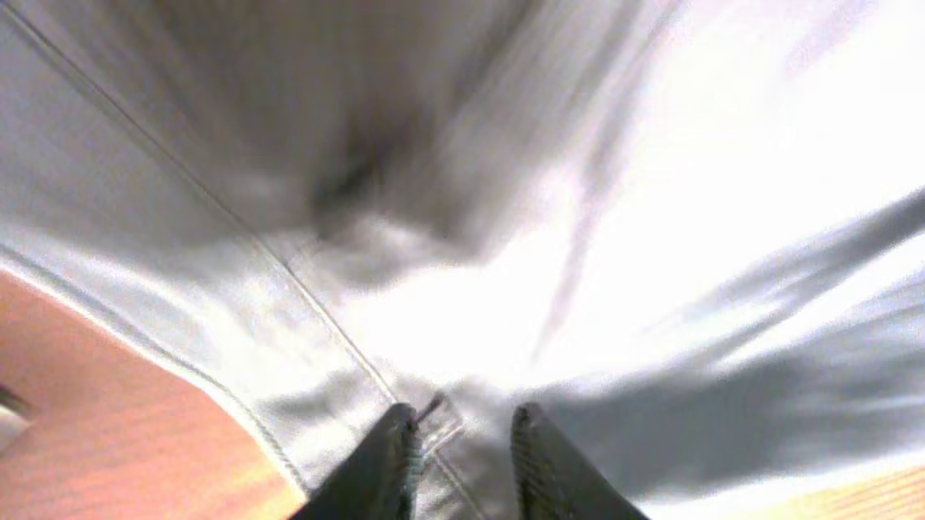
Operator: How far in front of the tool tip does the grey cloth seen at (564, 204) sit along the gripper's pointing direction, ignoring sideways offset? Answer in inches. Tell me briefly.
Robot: About 2.7 inches along the axis.
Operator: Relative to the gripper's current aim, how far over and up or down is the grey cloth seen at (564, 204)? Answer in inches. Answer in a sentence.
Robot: Shift 1.2 inches to the right and 0.9 inches up.
